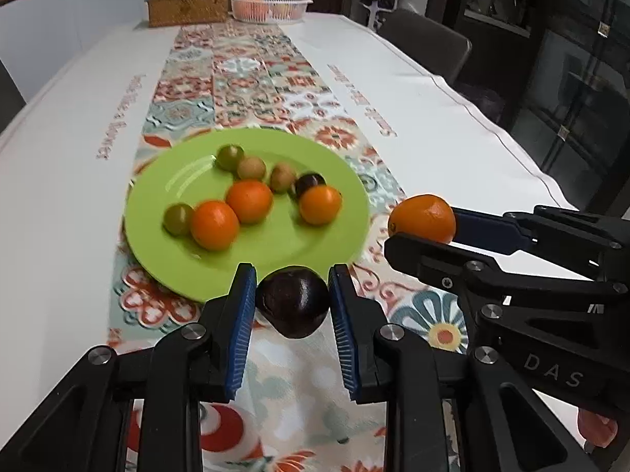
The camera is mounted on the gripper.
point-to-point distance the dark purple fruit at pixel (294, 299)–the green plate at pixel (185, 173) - 23.3 cm
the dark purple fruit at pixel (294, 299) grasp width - 2.6 cm
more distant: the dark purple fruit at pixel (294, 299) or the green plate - the green plate
